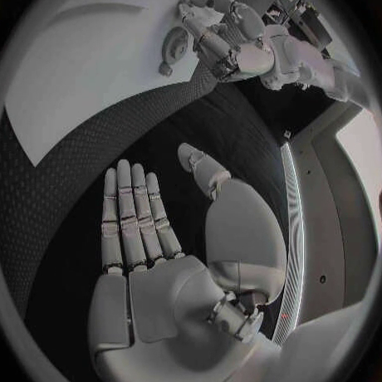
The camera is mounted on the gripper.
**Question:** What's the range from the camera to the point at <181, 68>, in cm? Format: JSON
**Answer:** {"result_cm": 20.7}

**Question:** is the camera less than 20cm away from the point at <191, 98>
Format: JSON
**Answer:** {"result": false}

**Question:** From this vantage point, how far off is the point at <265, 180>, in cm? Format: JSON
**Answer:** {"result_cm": 126.4}

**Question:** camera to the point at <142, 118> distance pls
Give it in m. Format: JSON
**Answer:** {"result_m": 0.229}

